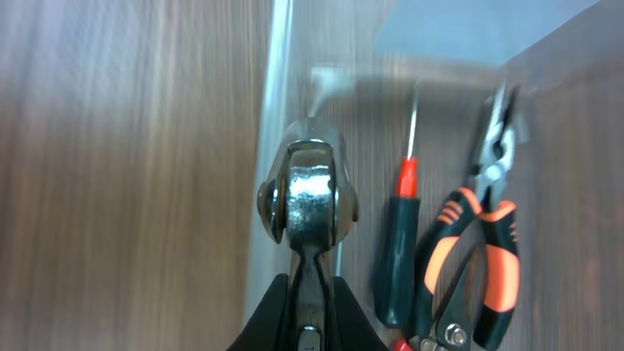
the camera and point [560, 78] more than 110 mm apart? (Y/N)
Y.
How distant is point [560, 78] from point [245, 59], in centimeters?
21.4 cm.
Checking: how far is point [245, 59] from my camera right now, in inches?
7.8 in.
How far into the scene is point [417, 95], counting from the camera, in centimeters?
20.7 cm.
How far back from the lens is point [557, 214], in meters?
0.211 m.
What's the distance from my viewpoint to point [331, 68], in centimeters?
20.3 cm.
